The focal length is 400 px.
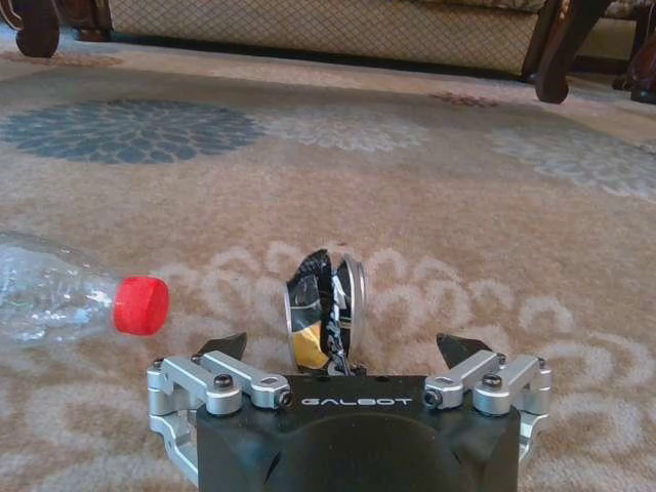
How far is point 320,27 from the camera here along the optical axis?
61.40 inches

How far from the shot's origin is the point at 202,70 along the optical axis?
3.839ft

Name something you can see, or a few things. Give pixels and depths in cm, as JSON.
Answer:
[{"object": "crushed can", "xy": [325, 311], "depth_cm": 20.9}]

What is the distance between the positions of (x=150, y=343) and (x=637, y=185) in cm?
69.6

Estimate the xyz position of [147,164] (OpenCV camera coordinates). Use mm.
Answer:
(-217, -105, 492)

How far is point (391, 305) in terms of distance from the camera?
29.2cm

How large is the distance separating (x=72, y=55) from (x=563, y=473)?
58.54 inches

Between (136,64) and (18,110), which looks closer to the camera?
(18,110)

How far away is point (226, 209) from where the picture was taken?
405 mm

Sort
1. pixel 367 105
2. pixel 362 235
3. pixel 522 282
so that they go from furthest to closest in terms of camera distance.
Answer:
1. pixel 367 105
2. pixel 362 235
3. pixel 522 282

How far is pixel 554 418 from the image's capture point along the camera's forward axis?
221mm

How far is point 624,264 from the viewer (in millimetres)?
378

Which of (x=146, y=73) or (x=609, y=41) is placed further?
(x=609, y=41)

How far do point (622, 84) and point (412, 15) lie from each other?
987mm

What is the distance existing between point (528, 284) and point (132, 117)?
64.2 centimetres

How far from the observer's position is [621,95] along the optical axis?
1.573 meters

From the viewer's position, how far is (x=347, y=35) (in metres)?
1.581

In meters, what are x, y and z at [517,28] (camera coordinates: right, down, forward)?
(0.777, -0.888, 1.592)
